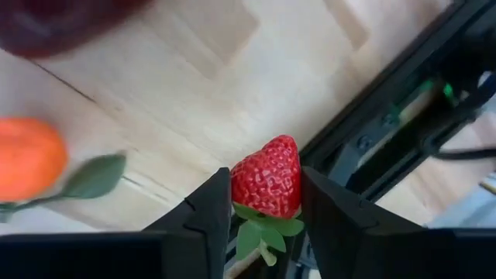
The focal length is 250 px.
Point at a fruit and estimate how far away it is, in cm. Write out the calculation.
Position in the image: (33, 151)
Edge pixels: (34, 118), (34, 197)
Size in pixels = 197 - 118 = 79 px
True size ≈ 3.9 cm
Distance from the camera = focal length × true size / size in pixels = 250 × 3.9 / 79 = 12.3 cm
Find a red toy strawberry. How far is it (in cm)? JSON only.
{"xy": [266, 186], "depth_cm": 9.8}
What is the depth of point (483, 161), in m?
0.230
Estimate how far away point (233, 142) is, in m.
0.170
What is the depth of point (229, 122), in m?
0.163
